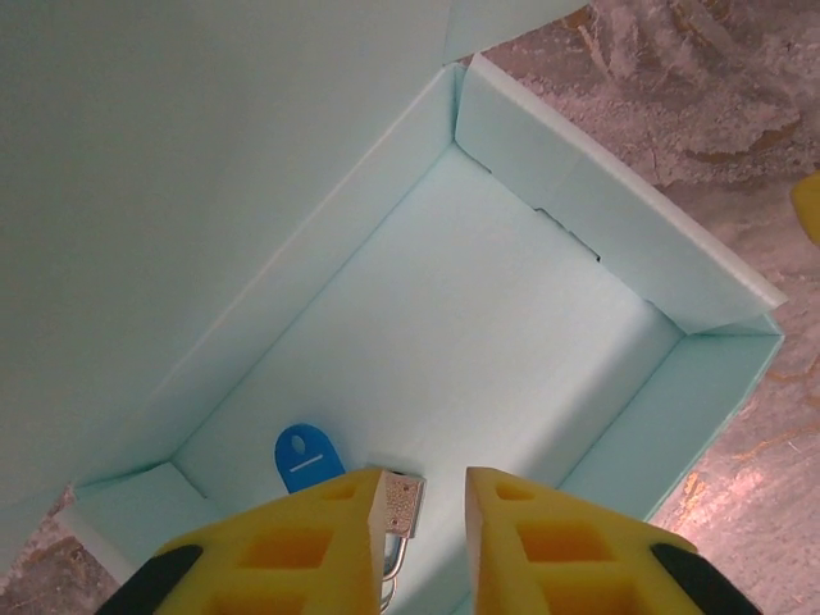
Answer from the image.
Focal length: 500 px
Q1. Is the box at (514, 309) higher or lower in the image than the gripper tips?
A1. Higher.

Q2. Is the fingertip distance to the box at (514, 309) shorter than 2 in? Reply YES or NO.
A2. NO.

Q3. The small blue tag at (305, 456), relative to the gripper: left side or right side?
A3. Left.

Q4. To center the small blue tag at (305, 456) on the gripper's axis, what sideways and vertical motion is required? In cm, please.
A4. Left by 3.6 cm, then down by 3.7 cm.

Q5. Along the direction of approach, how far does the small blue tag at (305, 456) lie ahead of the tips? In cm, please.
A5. 5.1 cm.

